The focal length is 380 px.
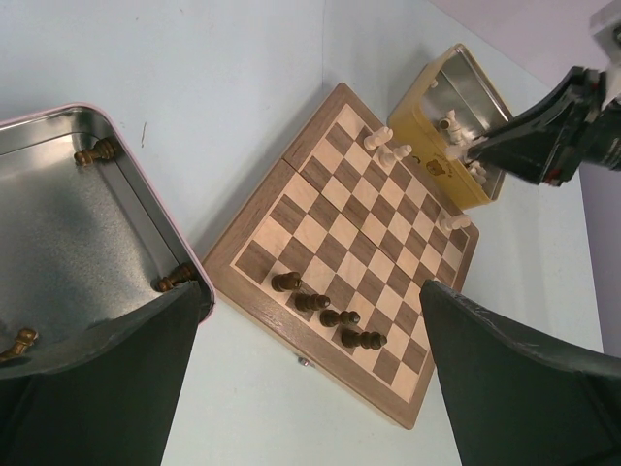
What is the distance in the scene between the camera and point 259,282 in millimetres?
341

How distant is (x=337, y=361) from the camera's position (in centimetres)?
36.9

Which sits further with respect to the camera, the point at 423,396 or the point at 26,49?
the point at 423,396

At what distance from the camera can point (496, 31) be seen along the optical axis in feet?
2.234

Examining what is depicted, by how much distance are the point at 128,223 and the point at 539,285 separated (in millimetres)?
631

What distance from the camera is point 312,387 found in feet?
1.233

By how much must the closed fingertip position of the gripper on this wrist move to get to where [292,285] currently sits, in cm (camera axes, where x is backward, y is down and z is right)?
(-17.0, 2.4, -1.6)

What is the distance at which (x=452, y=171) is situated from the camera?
500 mm

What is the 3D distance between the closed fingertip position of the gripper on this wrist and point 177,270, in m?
0.196

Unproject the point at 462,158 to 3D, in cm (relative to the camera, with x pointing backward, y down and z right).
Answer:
(-58.0, -11.8, 22.8)

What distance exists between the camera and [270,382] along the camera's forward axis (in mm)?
353

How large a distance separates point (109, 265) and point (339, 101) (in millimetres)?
295

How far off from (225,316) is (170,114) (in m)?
0.193

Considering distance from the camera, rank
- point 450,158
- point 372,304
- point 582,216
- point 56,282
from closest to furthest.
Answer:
point 56,282 < point 372,304 < point 450,158 < point 582,216

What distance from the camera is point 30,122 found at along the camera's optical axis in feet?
0.823

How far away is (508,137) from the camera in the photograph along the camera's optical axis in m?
0.390

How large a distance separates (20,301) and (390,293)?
0.330 meters

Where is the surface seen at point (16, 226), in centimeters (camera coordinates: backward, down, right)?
(-26.7, -0.7, -21.1)

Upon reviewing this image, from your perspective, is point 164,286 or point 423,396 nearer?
point 164,286

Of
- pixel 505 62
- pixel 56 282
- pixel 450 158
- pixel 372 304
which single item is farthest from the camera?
pixel 505 62

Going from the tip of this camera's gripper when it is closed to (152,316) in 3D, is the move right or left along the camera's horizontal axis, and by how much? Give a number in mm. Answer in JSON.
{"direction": "left", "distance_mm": 44}

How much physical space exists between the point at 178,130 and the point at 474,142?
317mm

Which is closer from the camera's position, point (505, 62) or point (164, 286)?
point (164, 286)

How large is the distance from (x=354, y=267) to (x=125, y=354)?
0.320 m

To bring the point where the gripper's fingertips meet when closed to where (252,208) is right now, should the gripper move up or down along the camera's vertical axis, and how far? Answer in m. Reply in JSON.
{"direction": "up", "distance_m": 0.043}

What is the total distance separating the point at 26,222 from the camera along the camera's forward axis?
270mm

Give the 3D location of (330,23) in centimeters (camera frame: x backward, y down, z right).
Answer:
(-48.5, -27.3, 2.1)
